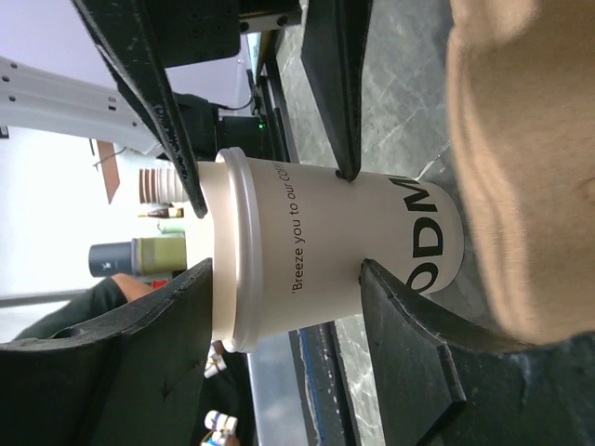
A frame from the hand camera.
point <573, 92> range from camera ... 12.3 cm.
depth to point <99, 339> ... 6.7 cm.
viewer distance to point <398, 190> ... 17.2 cm.
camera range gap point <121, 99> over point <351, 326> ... 10.2 cm.
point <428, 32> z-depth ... 19.2 cm.
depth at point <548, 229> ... 13.4 cm.
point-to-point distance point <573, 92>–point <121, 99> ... 42.1 cm.
